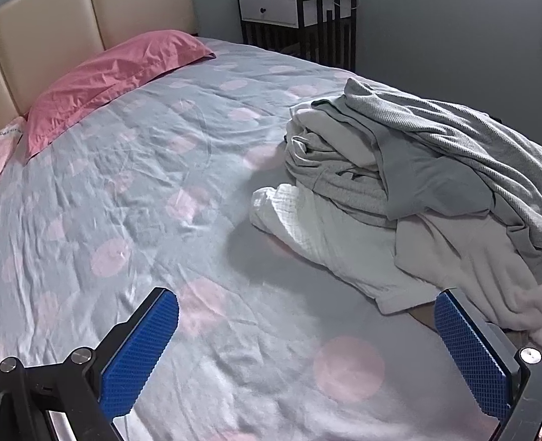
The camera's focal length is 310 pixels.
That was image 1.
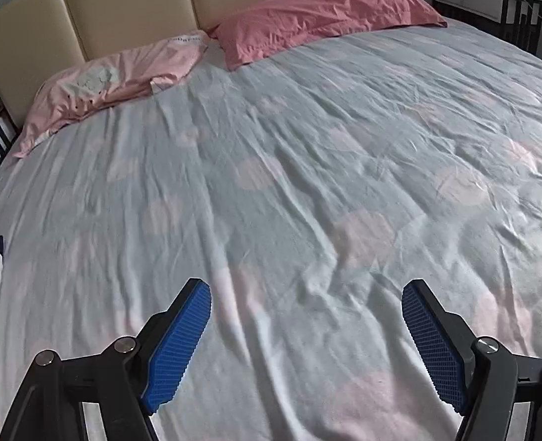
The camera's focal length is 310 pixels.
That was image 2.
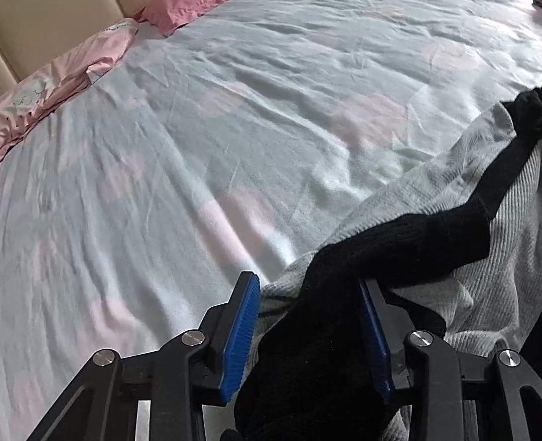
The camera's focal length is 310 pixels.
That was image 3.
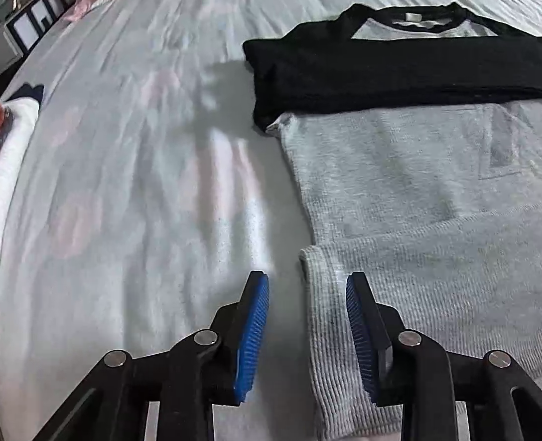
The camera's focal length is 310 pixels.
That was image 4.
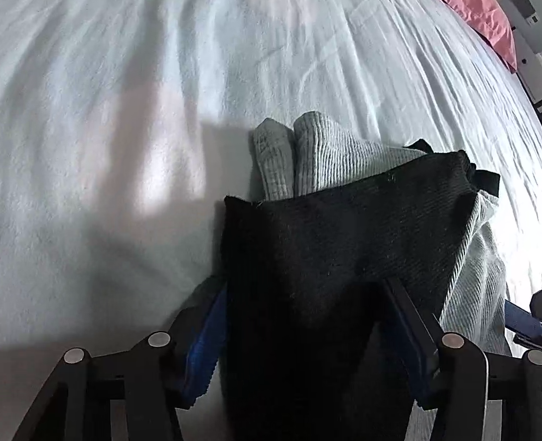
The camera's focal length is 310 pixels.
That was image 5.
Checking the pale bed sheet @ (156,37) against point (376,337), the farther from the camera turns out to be the pale bed sheet @ (156,37).
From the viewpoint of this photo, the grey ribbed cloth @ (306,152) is 13.4cm away.
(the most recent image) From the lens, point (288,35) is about 18.5cm away.
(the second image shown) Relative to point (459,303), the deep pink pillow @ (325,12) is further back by 49.9cm.
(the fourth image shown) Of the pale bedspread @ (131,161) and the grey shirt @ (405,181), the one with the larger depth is the pale bedspread.
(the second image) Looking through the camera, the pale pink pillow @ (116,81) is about 77.8cm away.
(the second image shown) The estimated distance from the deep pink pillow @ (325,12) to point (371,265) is 79.1cm.
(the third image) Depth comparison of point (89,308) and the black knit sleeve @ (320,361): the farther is point (89,308).
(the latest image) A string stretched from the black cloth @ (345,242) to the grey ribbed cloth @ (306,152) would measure 4.4cm.
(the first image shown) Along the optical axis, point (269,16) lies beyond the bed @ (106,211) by 73.9cm.
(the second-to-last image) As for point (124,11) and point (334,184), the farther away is point (124,11).
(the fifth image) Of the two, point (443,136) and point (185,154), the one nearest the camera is point (185,154).
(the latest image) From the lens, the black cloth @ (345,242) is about 11.9cm away.
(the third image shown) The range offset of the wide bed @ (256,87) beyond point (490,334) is 21.7cm.
